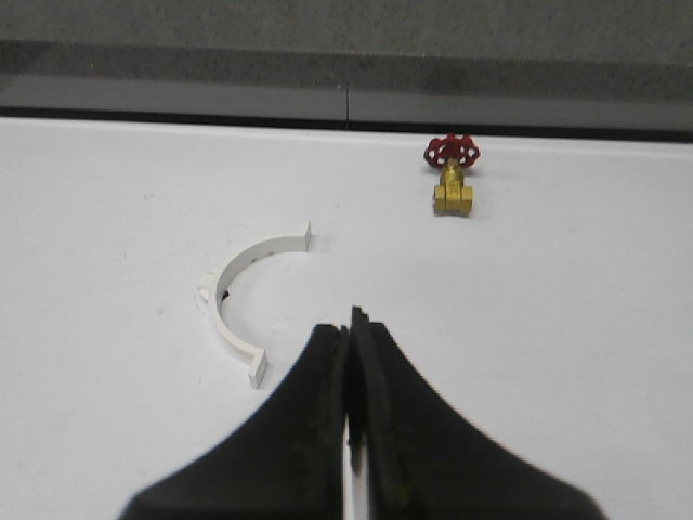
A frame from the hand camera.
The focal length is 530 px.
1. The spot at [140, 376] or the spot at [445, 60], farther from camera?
the spot at [445, 60]
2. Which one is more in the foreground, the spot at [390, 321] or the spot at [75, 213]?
the spot at [390, 321]
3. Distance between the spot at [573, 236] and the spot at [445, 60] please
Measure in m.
about 0.201 m
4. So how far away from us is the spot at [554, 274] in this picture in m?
about 0.443 m
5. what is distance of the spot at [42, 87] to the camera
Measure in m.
about 0.581 m
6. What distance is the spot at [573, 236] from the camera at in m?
about 0.470 m
